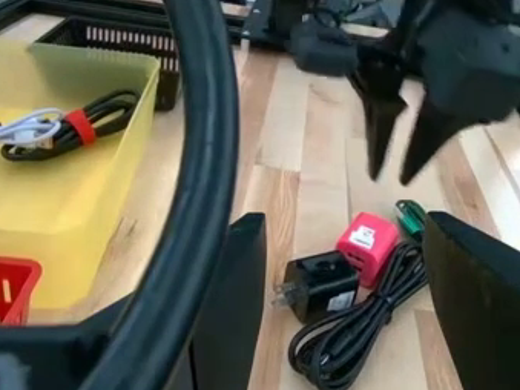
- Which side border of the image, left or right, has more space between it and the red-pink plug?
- Left
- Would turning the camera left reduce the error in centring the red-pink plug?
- No
